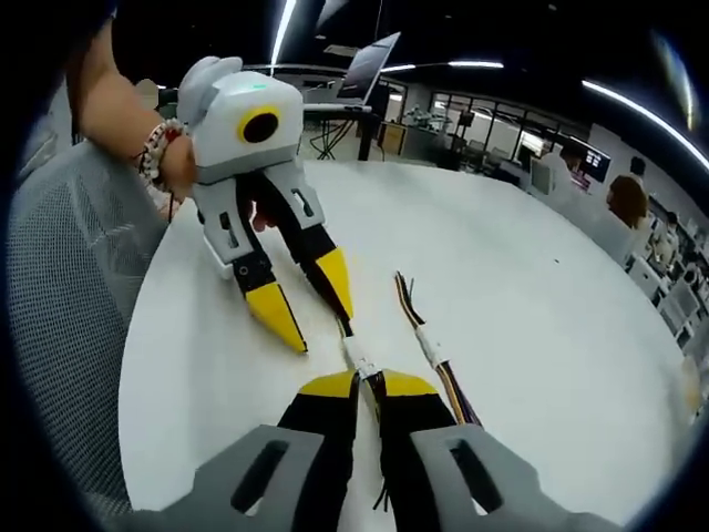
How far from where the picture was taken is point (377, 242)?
26.7 centimetres

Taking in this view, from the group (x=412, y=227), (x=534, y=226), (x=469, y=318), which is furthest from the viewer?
(x=534, y=226)

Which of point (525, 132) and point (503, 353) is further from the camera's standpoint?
point (525, 132)

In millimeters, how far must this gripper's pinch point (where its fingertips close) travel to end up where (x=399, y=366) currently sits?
25

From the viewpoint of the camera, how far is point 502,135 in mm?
3812

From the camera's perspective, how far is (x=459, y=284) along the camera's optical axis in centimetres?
22.7

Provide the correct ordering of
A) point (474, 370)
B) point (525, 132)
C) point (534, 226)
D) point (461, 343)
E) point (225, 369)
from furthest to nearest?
point (525, 132)
point (534, 226)
point (461, 343)
point (474, 370)
point (225, 369)

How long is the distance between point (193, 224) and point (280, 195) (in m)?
0.189

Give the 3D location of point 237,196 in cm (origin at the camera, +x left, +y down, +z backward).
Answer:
(8.6, -5.1, -14.0)

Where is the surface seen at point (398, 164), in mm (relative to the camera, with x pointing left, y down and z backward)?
(-104, -309, -633)

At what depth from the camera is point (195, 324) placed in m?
0.142

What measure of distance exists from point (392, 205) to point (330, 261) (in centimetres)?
23.5

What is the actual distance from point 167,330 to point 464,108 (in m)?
6.223

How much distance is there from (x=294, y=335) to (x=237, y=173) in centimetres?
11.6

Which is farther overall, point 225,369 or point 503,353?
point 503,353

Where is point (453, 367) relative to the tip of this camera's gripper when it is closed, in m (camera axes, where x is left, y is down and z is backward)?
(-0.054, 0.015, -0.022)

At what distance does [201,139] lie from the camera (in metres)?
0.096

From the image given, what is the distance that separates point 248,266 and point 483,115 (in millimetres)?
5955

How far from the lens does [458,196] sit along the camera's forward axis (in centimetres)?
47.7

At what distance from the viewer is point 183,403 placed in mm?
94

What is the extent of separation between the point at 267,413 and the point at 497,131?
18.832 feet

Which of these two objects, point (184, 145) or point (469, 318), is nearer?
point (184, 145)

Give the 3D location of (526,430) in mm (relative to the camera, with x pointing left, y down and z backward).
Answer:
(-117, 115, -106)

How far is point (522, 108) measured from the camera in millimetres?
3242

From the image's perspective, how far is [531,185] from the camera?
1.755 metres

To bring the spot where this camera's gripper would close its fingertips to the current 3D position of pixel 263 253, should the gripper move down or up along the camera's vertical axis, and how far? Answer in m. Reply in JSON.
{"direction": "up", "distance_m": 0.066}

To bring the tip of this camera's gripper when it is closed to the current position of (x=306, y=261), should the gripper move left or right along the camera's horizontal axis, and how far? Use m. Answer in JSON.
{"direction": "left", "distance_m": 0.050}
